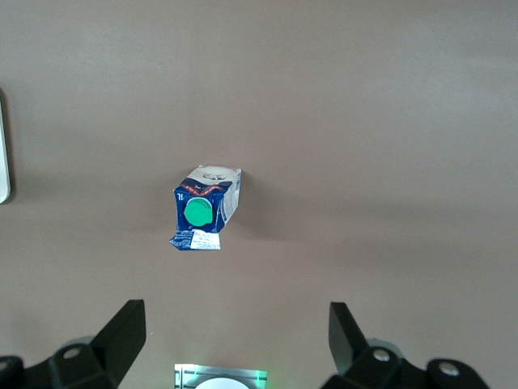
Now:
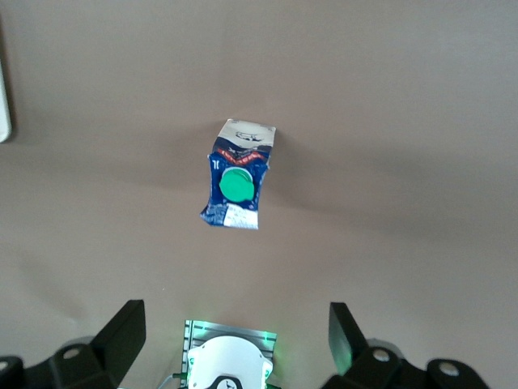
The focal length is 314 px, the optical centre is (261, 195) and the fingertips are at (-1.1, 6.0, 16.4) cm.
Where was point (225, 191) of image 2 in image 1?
[188, 218]
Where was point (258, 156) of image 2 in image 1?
[216, 187]
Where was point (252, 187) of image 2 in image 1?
[211, 212]
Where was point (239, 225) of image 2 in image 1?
[204, 247]
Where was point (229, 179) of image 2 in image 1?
[191, 207]
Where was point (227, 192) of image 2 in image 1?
[191, 218]
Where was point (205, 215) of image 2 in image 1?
[174, 241]
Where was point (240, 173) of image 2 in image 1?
[201, 202]
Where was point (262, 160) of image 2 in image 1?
[219, 190]
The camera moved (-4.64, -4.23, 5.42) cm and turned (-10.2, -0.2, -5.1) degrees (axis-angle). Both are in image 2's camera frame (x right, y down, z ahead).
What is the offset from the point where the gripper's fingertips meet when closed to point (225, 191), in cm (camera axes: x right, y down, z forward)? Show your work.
In image 1: (188, 218)
Lens distortion: small
Without the rotation = (188, 218) rotated by (10.2, 0.2, 5.1) degrees = (190, 155)
Disparity in y = 155 - 191 = -36 px
Pixels from centre = 155 - 195 = -40 px
Depth = (focal length * move down - pixels from centre * move ahead) / disparity = (314 * (-4.23) - (-40) * 5.42) / (-36) = (-1328.22 - (-216.8)) / (-36) = -1111.42 / (-36) = 30.9 cm
Right of the camera = (x - centre x) * depth / focal length = (225 - 261) * 30.9 / 314 = -3.5 cm
Down from the camera = (y - centre y) * depth / focal length = (191 - 195) * 30.9 / 314 = -0.4 cm
From the fingertips = (right, down, depth) - fingertips = (-3.5, -0.4, 30.9) - (-1.1, 6.0, 16.4) = (-2.4, -6.4, 14.5) cm
Between the fingers? no
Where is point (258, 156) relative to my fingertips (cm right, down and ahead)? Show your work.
In image 1: (216, 187)
Lens distortion: small
Without the rotation = (216, 187) rotated by (10.2, 0.2, 5.1) degrees = (220, 126)
Disparity in x = 220 - 258 = -38 px
Pixels from centre = 220 - 261 = -41 px
Depth = (focal length * move right - pixels from centre * move ahead) / disparity = (314 * (-4.64) - (-41) * 5.42) / (-38) = (-1456.96 - (-222.22)) / (-38) = -1234.74 / (-38) = 32.5 cm
Right of the camera = (x - centre x) * depth / focal length = (258 - 261) * 32.5 / 314 = -0.3 cm
Down from the camera = (y - centre y) * depth / focal length = (156 - 195) * 32.5 / 314 = -4.0 cm
From the fingertips = (right, down, depth) - fingertips = (-0.3, -4.0, 32.5) - (-1.1, 6.0, 16.4) = (0.8, -10.0, 16.1) cm
Between the fingers? no
